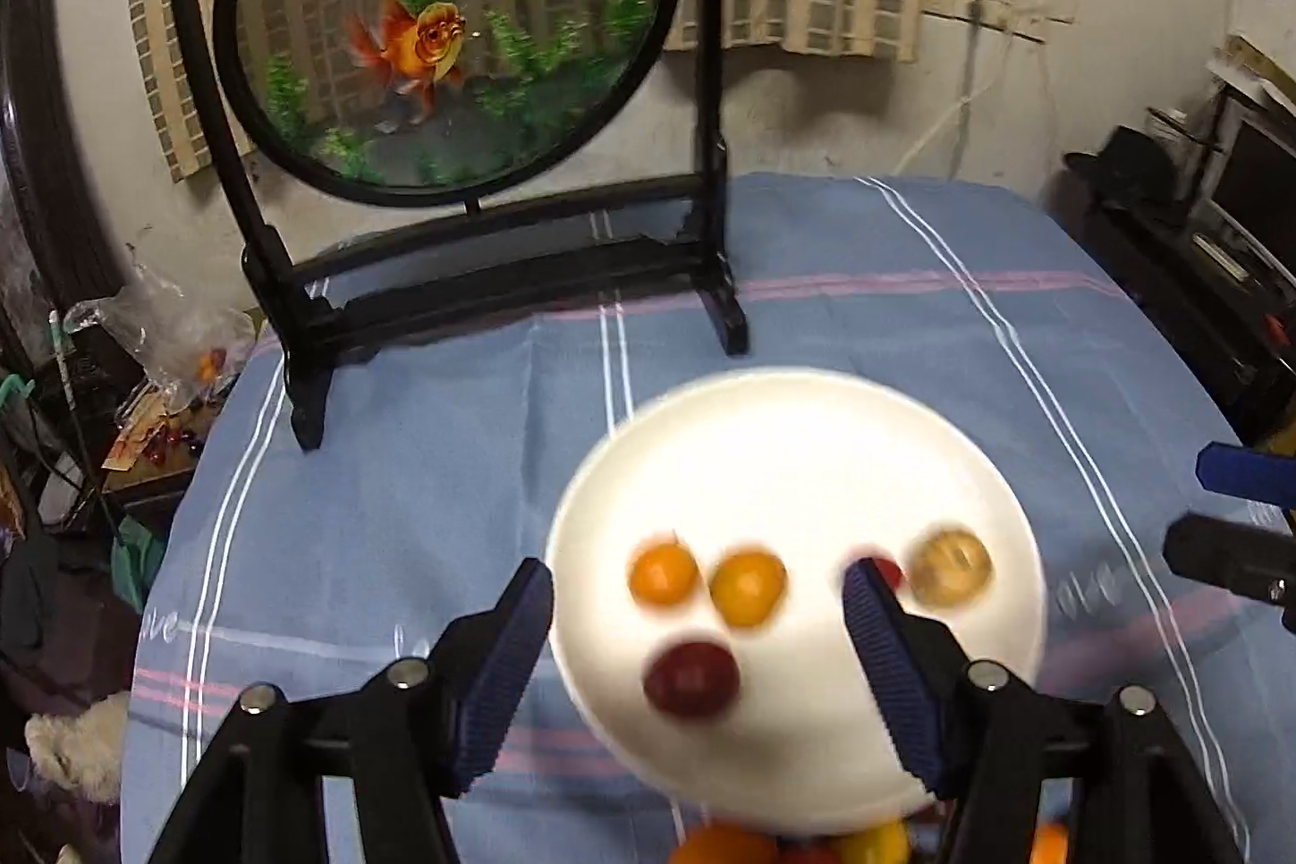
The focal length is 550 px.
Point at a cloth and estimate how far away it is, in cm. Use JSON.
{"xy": [326, 564], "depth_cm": 27.7}
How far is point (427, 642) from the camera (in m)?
0.245
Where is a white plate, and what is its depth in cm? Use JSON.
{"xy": [817, 467], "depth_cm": 31.8}
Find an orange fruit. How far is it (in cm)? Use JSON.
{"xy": [748, 584], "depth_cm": 24.1}
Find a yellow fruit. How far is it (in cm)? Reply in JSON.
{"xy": [876, 855], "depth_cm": 16.3}
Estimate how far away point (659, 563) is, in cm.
25.1
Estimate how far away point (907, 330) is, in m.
0.399
